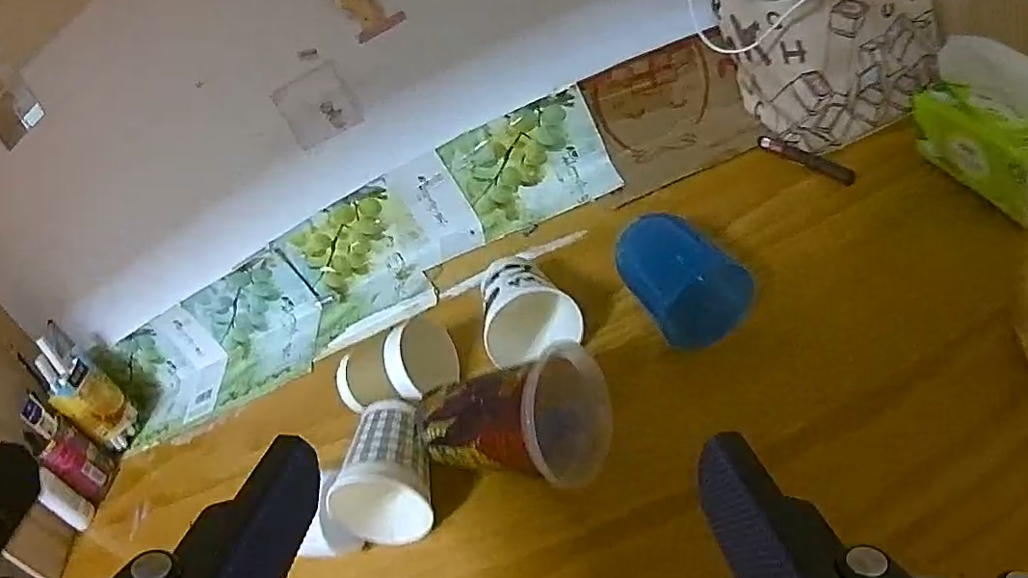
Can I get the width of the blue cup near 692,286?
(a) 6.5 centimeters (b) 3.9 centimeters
a
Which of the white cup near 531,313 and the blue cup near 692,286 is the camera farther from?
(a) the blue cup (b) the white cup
b
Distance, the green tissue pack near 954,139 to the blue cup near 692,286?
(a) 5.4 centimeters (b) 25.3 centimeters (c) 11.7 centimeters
b
